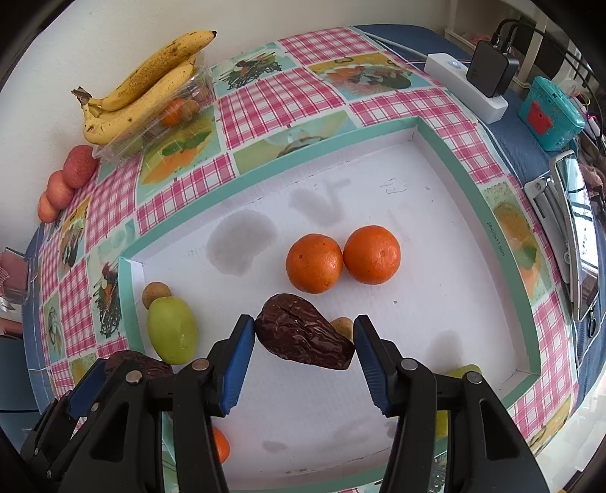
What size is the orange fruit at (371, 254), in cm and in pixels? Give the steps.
True size ≈ 3.4 cm
Opposite edges: (371, 225), (371, 284)
Size in the image = 284 - 225 = 59 px
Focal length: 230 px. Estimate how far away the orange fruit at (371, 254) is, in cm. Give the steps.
Distance from the camera = focal length · true size / size in the image = 230 · 3.4 / 59 = 13.3 cm
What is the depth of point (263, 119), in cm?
19.4
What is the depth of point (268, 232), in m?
0.171
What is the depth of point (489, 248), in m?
0.131
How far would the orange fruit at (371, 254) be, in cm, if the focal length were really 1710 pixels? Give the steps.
Distance from the camera = focal length · true size / size in the image = 1710 · 3.4 / 59 = 98.5 cm
